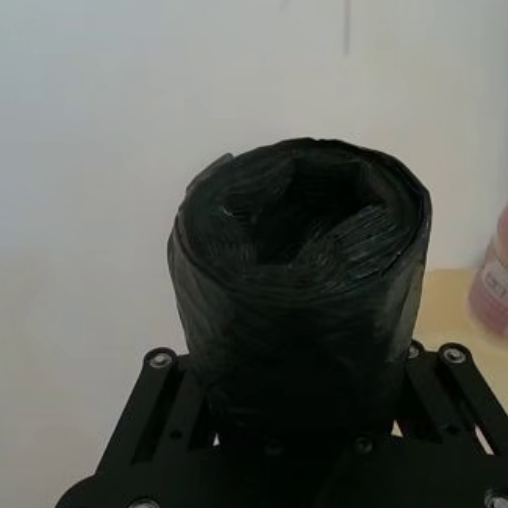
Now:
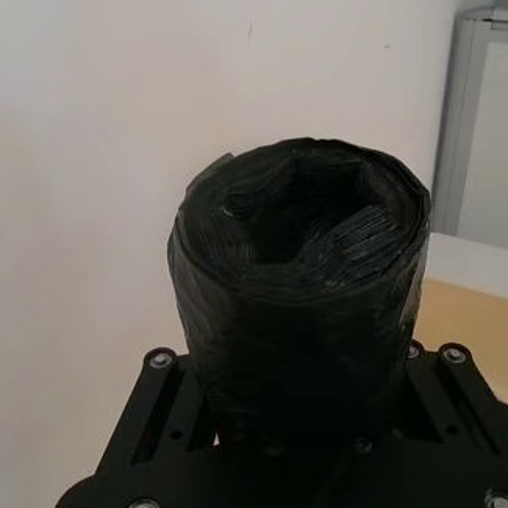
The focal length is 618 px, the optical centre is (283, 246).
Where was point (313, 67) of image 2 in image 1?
[390, 120]
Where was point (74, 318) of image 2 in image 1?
hidden
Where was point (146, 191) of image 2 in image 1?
hidden
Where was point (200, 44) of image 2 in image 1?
[305, 114]
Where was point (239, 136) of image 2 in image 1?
hidden
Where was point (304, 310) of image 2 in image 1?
on the gripper
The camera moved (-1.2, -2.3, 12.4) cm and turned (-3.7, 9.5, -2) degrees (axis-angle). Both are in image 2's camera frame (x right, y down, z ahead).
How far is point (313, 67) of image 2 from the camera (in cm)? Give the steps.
In image 1: (390, 120)
Lens distortion: small
Without the rotation = (390, 120) rotated by (3.7, -9.5, 2) degrees = (292, 82)
Shift in x = 292 − 313 = -21 px
Pixels from centre = 292 − 283 = 9 px
Depth = (focal length × move right − pixels from centre × move ahead) / shift = (618 × (-1.2) − 9 × 12.4) / (-21) = (-741.6 − 111.6) / (-21) = -853.2 / (-21) = 40.6 cm
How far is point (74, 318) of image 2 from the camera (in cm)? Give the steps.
In image 1: hidden, so can't triangulate
Depth by eye ≈ 25.6 cm
